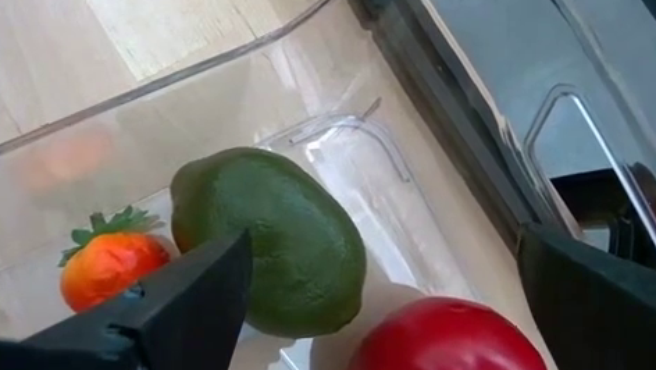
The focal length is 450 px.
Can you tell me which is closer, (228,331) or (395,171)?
(228,331)

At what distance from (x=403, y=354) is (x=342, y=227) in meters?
0.04

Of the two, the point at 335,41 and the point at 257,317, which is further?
the point at 335,41

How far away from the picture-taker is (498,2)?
0.21 meters

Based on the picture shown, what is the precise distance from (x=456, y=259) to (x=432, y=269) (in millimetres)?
12

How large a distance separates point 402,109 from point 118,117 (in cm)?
12.1

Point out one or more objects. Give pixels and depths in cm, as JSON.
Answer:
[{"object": "avocado", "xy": [268, 239], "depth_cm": 12.7}, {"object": "tomato", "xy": [451, 365], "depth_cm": 12.4}]

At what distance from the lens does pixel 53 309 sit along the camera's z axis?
0.553ft

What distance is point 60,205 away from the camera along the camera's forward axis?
17.4 centimetres

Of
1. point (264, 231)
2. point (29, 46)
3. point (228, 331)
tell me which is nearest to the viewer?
point (228, 331)

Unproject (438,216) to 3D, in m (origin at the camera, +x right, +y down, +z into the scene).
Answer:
(0.050, 0.014, 0.202)

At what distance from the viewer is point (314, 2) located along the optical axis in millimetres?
206

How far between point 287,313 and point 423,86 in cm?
12.3

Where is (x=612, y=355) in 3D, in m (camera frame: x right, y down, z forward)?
(0.047, 0.028, 0.073)

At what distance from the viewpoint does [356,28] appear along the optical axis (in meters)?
0.21

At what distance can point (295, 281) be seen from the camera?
12.5 centimetres

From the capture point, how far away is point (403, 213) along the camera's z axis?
199 mm

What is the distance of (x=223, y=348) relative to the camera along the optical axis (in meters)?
0.09
